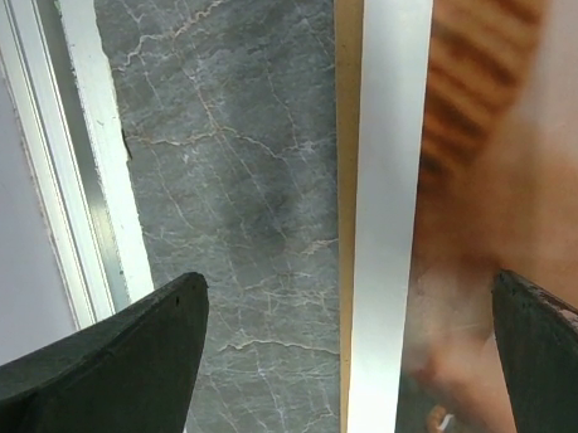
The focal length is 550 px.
<question>How far off is the spot at pixel (359, 309) from whoever took this picture? Measure in inches. Just the number.</question>
<answer>6.4</answer>
<question>Tell me the distance from the camera to the spot at pixel (398, 142). Measure in inches. Just the number.</question>
<answer>5.5</answer>
<question>Estimate depth: the spot at pixel (330, 399). Measure in inches. Just the number.</question>
<answer>7.2</answer>
<question>Measure the straight-line distance from the spot at pixel (205, 271) to the spot at pixel (330, 399). Measure in inches. Just the number.</question>
<answer>2.4</answer>
<question>Which sits in front relative to the camera, the spot at pixel (205, 271) or the spot at pixel (136, 414)?</question>
<answer>spot at pixel (136, 414)</answer>
